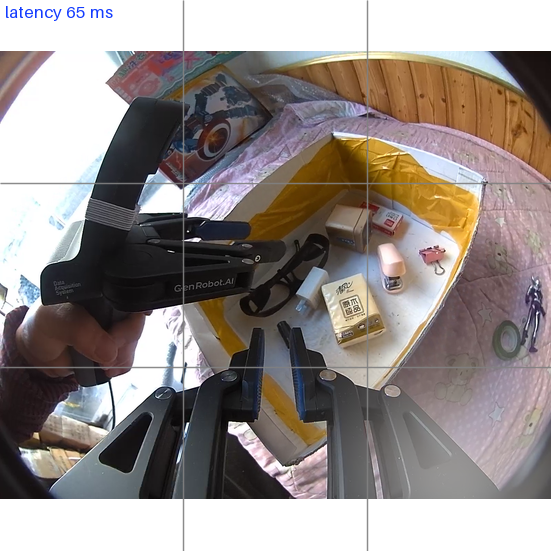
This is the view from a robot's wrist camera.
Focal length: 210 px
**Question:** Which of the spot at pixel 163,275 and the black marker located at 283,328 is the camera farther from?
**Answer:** The black marker located at 283,328.

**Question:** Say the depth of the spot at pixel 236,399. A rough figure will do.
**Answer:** 7 cm.

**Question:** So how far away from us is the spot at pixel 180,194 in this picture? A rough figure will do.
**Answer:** 60 cm.

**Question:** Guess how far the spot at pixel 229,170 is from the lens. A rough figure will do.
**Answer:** 54 cm.

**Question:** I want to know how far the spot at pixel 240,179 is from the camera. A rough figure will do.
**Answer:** 52 cm.

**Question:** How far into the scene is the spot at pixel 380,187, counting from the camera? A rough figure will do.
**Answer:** 27 cm.

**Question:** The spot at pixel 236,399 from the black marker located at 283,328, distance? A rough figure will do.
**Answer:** 19 cm.

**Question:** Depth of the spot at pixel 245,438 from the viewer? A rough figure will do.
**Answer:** 21 cm.

